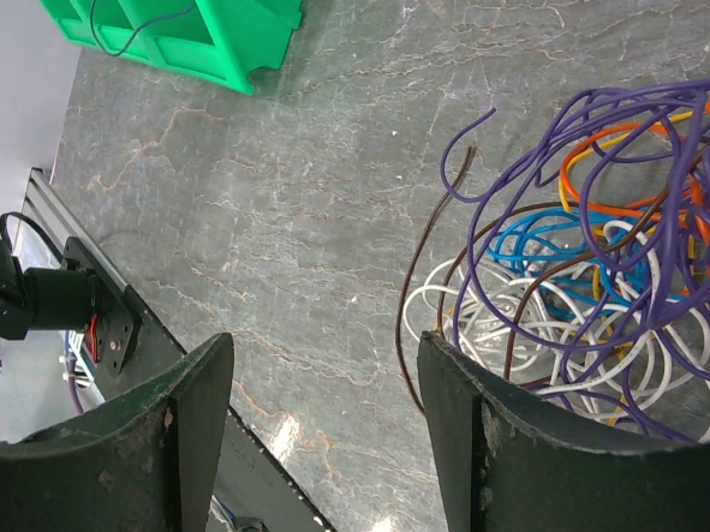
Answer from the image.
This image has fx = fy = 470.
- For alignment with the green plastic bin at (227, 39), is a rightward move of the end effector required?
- nope
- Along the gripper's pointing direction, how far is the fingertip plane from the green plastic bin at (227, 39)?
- about 21.6 cm
